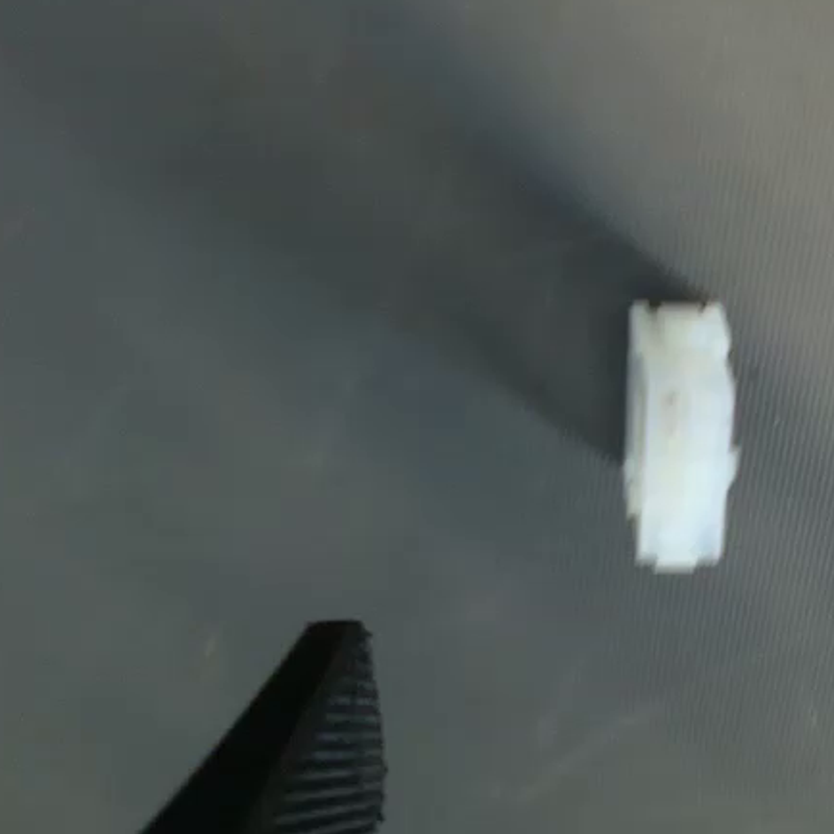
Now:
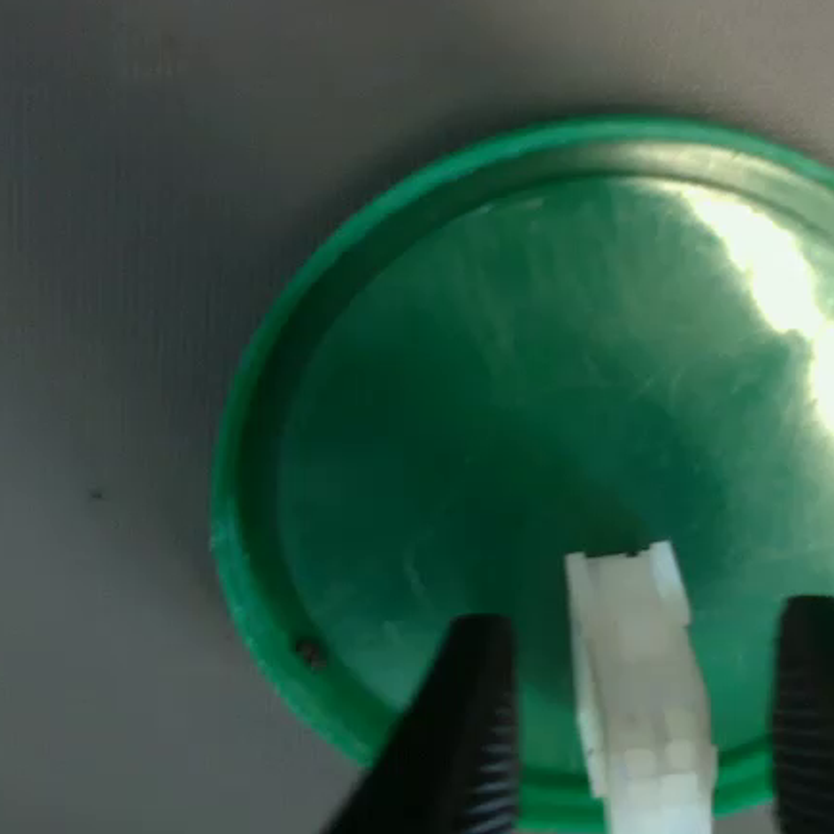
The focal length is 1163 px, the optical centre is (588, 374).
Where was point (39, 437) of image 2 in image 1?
out of view
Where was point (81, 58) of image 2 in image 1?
out of view
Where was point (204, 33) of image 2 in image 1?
out of view
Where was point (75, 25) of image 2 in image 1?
out of view
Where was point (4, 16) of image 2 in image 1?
out of view
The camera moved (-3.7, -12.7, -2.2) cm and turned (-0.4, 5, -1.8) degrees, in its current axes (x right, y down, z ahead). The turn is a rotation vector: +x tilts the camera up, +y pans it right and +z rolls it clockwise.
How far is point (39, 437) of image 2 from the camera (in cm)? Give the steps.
Same point in image 1: out of view, so can't triangulate
Depth ≈ 12.8 cm
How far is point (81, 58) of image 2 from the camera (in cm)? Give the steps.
Same point in image 1: out of view, so can't triangulate
Depth ≈ 11.3 cm
